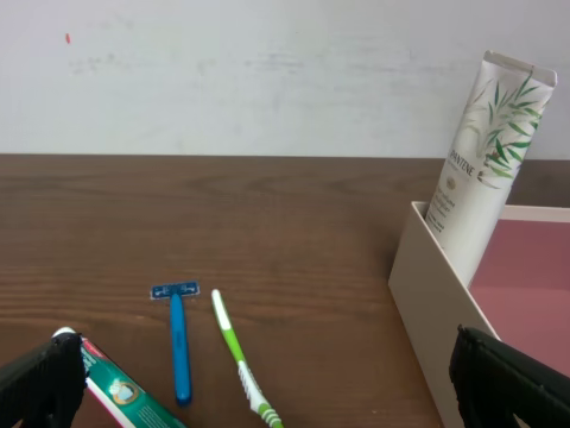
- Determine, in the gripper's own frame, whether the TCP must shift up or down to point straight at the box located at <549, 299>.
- down
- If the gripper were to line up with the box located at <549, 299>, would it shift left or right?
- right
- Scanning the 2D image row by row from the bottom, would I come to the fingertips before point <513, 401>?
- no
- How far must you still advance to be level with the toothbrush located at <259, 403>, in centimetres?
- ~10.0 cm
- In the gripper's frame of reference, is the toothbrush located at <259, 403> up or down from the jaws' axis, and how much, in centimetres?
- down 14.9 cm
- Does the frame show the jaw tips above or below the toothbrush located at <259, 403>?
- above
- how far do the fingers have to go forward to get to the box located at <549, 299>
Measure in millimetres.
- ~220 mm
